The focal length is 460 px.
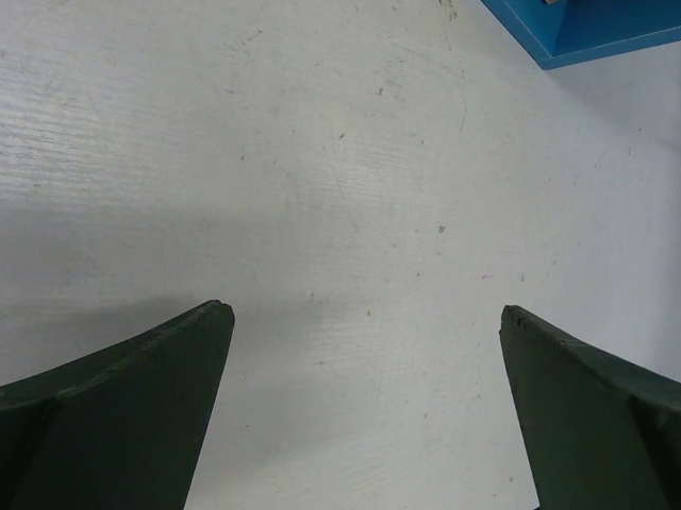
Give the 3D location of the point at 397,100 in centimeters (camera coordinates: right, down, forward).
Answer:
(3.1, -8.2, 24.2)

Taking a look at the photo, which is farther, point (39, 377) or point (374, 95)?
point (374, 95)

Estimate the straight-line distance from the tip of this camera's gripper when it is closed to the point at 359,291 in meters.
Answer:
0.091

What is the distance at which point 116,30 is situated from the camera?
168mm

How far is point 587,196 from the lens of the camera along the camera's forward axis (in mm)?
364

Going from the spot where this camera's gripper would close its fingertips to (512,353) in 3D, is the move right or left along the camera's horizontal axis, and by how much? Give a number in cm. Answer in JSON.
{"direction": "right", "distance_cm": 4.3}

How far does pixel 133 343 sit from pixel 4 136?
9.5 centimetres

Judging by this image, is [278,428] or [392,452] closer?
[278,428]

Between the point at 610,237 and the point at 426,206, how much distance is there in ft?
0.771

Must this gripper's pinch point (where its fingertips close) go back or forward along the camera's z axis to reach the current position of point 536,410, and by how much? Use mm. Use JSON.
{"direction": "back", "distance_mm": 40}

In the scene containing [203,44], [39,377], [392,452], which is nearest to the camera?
[39,377]

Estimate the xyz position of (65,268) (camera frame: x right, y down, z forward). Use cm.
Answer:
(-9.5, 0.5, 16.7)

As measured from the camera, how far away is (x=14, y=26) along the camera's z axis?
15.3cm

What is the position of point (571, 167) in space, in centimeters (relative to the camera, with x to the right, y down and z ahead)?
(18.2, -6.9, 34.7)

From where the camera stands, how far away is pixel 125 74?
0.562ft

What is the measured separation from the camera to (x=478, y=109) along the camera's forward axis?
0.278 m

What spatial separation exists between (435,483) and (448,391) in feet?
0.201

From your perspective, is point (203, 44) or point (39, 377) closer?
point (39, 377)

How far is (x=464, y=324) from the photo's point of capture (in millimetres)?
290

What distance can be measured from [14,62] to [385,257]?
0.170 metres

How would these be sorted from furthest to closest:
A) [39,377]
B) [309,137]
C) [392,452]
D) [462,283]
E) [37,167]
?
[462,283] > [392,452] > [309,137] > [37,167] > [39,377]

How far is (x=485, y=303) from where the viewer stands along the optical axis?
11.83 inches

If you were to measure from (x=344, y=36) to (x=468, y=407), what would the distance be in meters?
0.237

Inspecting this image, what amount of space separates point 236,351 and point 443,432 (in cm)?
15.7

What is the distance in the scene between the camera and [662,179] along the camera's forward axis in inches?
17.66

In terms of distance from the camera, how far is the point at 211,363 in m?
0.135

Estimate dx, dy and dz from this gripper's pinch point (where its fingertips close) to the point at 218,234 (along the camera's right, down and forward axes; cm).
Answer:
(-5.8, -2.7, 4.7)
